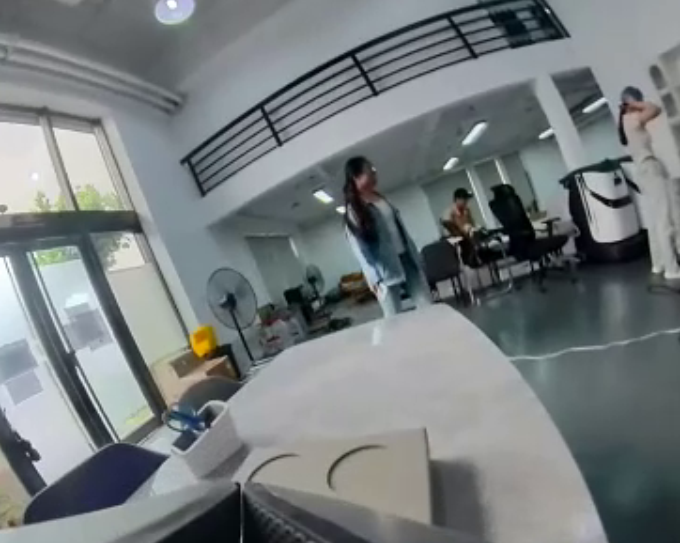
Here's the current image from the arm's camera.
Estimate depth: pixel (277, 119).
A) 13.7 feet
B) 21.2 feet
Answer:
A
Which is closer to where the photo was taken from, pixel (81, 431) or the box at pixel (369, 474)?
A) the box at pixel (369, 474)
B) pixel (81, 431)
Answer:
A
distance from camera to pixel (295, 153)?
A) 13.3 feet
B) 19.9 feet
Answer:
A
